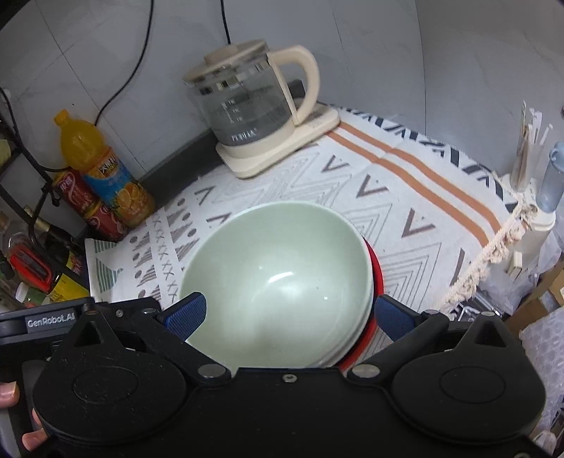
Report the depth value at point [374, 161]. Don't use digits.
Fifteen inches

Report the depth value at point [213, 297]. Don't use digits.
Nine inches

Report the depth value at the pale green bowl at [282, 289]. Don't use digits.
Ten inches

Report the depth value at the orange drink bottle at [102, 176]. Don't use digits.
Fifteen inches

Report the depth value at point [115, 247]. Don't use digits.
Eighteen inches

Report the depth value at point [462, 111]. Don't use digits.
Twenty-nine inches

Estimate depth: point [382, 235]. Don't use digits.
Twelve inches

